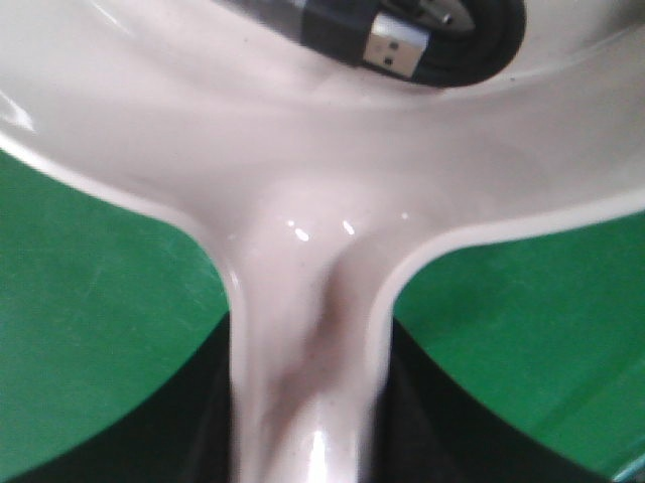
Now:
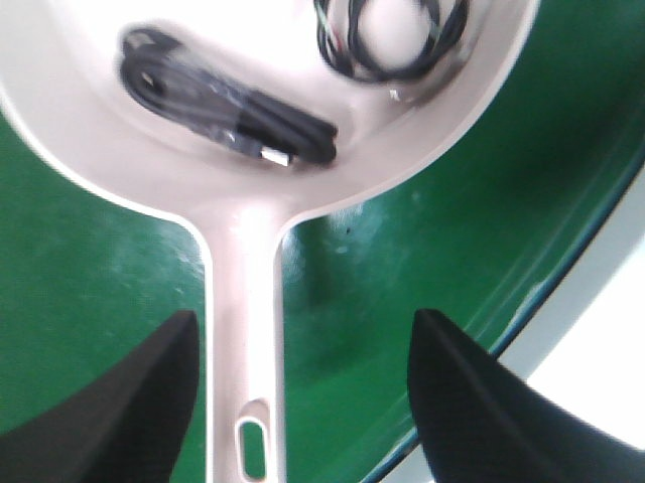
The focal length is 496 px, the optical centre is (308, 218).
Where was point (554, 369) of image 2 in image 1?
out of view
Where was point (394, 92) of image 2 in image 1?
out of view
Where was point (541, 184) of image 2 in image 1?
out of view
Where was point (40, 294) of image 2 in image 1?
[102, 319]
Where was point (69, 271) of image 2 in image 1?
[131, 288]
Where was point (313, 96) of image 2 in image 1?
out of view
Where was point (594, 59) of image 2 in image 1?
out of view
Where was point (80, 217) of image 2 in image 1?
[128, 218]
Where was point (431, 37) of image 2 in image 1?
out of view
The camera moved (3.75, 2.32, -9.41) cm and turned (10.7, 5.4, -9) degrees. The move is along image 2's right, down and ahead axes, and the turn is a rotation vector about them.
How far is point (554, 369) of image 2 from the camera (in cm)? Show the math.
In image 1: out of view, so can't triangulate
Depth ~ 21.2 cm
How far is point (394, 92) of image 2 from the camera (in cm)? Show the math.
In image 1: out of view, so can't triangulate
Depth ~ 22.4 cm
